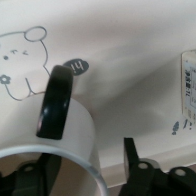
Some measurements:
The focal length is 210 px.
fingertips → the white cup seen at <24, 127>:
5.8 centimeters
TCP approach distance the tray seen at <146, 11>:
3.0 centimeters
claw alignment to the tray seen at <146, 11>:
4.7 centimeters right, then 11.4 centimeters up
